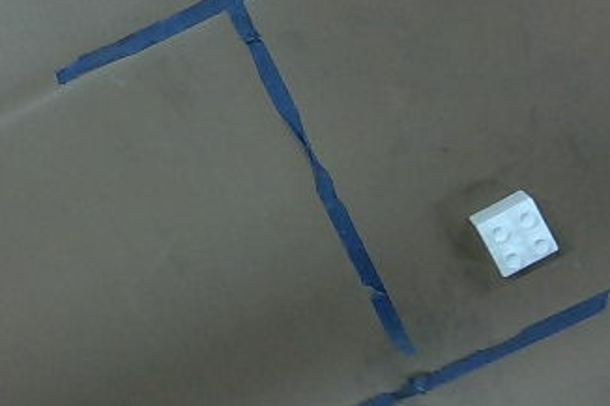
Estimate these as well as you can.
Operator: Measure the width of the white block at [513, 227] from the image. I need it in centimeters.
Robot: 3.1 centimeters.
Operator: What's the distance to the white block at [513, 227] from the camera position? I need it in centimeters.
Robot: 44.6 centimeters.
